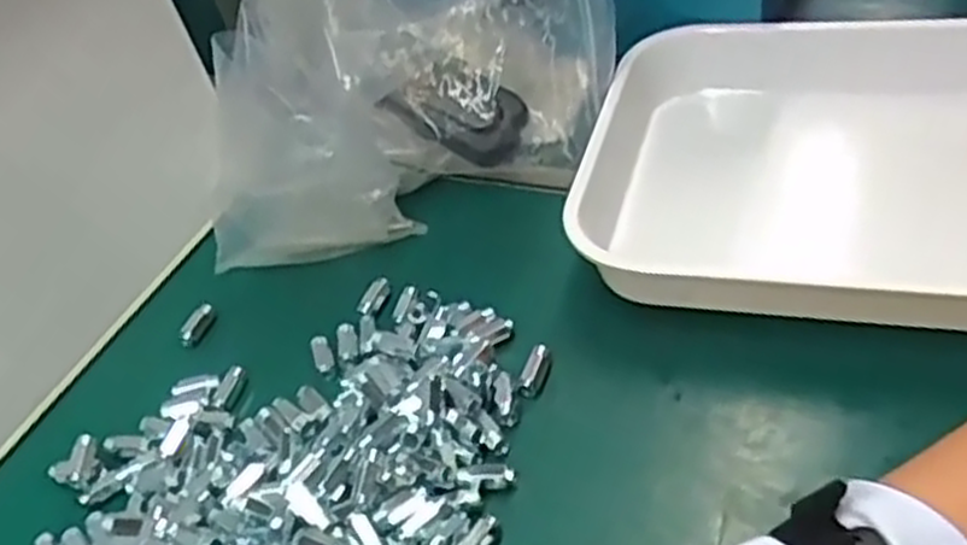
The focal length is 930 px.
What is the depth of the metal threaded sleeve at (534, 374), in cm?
48.1
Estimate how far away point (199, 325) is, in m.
0.556
